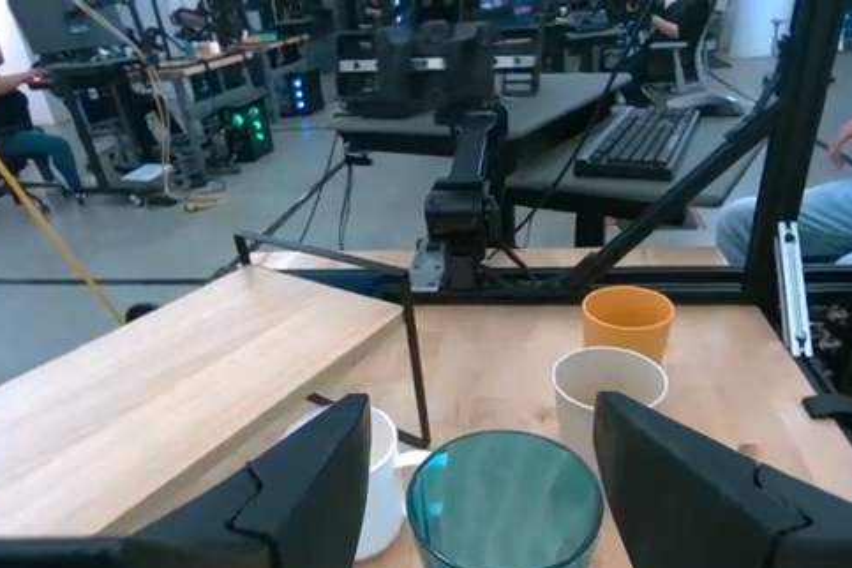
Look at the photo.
sideways offset of the tumbler @ <503, 519> from fingertips (cm) = right 2.8
fingertips to the tumbler @ <503, 519> along approach axis (cm) = 15.8
